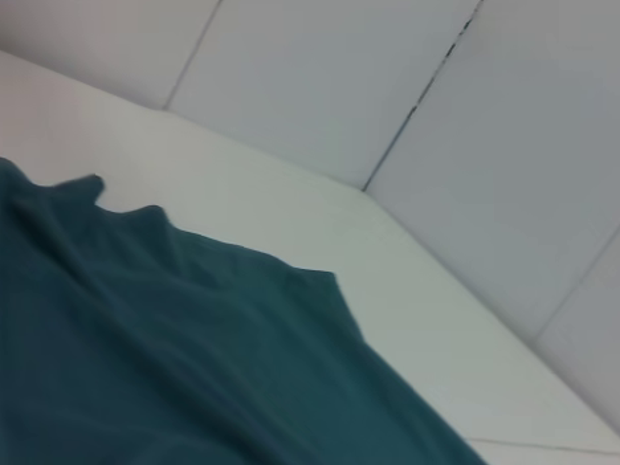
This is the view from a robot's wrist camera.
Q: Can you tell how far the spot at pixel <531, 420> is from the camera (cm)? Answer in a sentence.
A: The scene depth at the spot at pixel <531, 420> is 79.7 cm.
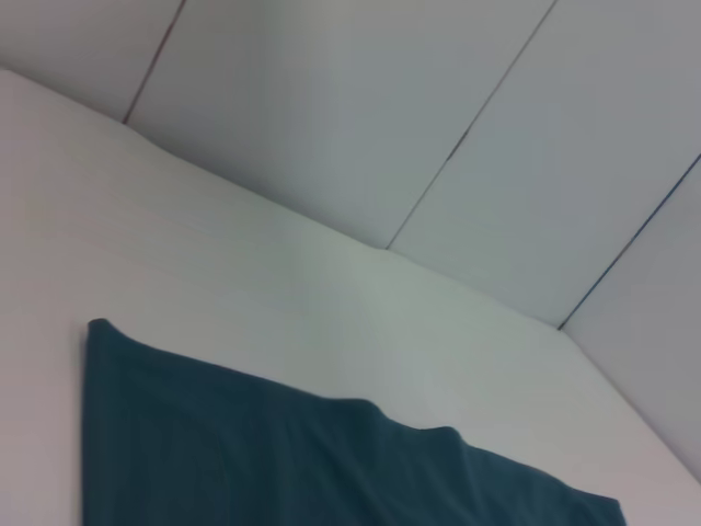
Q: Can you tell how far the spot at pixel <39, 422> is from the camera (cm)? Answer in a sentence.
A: The scene depth at the spot at pixel <39, 422> is 35.0 cm.
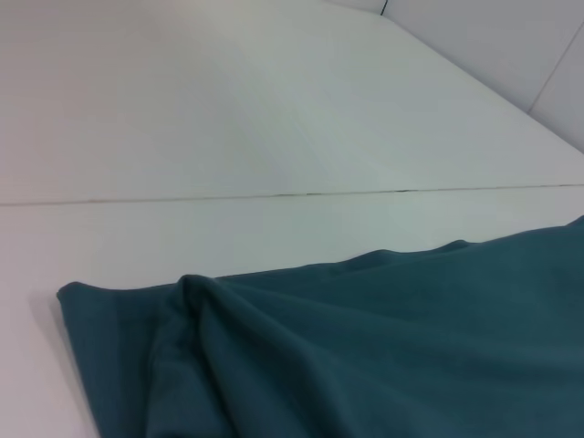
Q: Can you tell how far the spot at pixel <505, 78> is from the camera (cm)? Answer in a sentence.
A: The scene depth at the spot at pixel <505, 78> is 96.3 cm.
